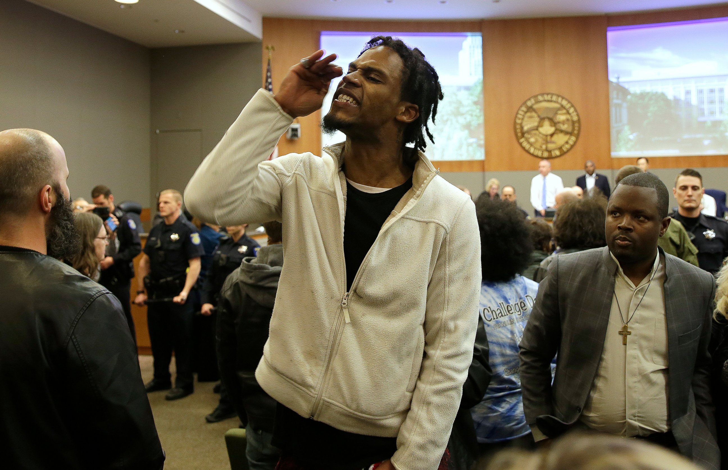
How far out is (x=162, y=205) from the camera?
4.68 m

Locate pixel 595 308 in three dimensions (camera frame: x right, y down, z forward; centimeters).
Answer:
(73, 23, 175)

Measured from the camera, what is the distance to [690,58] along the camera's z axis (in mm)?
11023

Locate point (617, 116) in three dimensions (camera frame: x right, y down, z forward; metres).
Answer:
(5.12, -2.40, 11.20)

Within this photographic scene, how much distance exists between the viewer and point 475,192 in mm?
11203

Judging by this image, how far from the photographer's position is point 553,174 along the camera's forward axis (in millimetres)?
10914

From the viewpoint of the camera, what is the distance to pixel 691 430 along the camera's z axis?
1665 mm

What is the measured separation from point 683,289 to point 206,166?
1.47m

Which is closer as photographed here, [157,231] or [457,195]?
[457,195]

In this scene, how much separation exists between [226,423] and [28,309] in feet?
10.6

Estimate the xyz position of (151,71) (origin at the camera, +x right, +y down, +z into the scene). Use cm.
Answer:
(-435, -336, 1135)

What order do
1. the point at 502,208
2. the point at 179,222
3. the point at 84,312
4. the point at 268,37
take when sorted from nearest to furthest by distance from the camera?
the point at 84,312
the point at 502,208
the point at 179,222
the point at 268,37

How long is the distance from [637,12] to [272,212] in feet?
39.6

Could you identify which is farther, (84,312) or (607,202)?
(607,202)

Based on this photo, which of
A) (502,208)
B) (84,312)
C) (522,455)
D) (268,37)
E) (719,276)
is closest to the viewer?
(522,455)

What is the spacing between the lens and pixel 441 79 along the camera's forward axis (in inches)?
428

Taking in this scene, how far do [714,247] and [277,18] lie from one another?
9267mm

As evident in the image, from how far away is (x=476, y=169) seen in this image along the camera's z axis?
448 inches

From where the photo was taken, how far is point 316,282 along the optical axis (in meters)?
1.26

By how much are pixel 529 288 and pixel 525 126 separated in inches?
380

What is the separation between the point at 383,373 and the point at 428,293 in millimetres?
222

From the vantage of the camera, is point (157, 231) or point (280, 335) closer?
point (280, 335)

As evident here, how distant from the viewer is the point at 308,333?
50.1 inches
